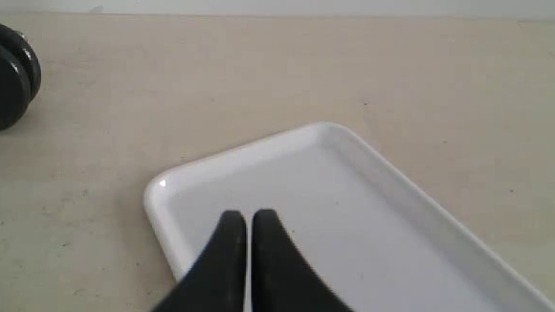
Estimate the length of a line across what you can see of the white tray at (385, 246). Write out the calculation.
Actual size ≈ 27.7 cm
Edge pixels: (167, 172), (542, 296)
Size in the image = √((542 − 167)² + (296 − 172)²) = 395 px
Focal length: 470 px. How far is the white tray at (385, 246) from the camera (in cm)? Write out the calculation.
Distance = focal length × actual size ÷ size in the image = 470 × 27.7 ÷ 395 = 33.0 cm
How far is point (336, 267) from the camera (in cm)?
32.3
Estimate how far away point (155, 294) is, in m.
0.305
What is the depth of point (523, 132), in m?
0.450
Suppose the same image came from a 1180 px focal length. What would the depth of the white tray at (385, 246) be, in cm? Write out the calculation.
Distance = focal length × actual size ÷ size in the image = 1180 × 27.7 ÷ 395 = 82.7 cm
